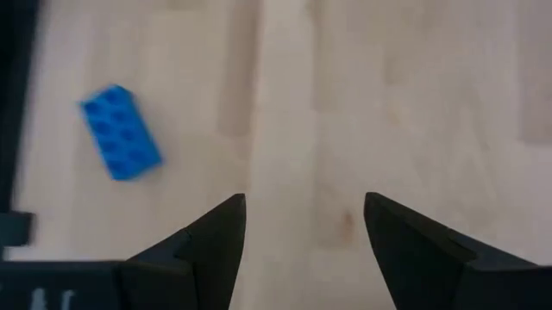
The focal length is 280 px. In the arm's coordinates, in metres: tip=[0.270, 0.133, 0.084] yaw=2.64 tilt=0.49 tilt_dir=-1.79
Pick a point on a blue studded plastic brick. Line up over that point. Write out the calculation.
Blue studded plastic brick: pixel (125, 143)
Spot straight below the gripper: (310, 197)
Error right in the picture ≈ -0.126 m
Error up in the picture ≈ 0.037 m
Picture right, in the arm's axes = (cos(yaw), sin(yaw)) = (cos(2.64), sin(2.64)) = (-0.877, 0.481)
Picture up, in the arm's axes = (-sin(yaw), cos(yaw)) = (-0.481, -0.877)
Move = error right × picture right + error up × picture up = -0.126 × (-0.877, 0.481) + 0.037 × (-0.481, -0.877) = (0.093, -0.093) m
New position = tip + move = (0.270, 0.133) + (0.093, -0.093) = (0.363, 0.040) m
Length of the move = √(0.093² + (-0.093)²) = 0.132 m
Lined up before the move (within 0.02 m)? 0.132 ≥ 0.02, so no
